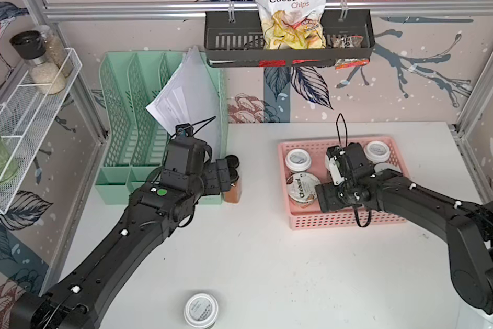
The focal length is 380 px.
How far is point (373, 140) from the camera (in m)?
1.099
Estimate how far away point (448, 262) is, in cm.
55.3
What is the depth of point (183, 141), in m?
0.649
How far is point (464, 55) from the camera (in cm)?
110.2
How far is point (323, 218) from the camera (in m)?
0.956
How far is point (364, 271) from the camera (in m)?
0.932
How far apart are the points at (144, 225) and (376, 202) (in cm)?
41.7
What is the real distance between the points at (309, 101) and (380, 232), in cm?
47.1
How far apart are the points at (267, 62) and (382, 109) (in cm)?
51.3
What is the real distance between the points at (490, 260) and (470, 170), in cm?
72.3
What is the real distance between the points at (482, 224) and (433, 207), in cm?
7.0
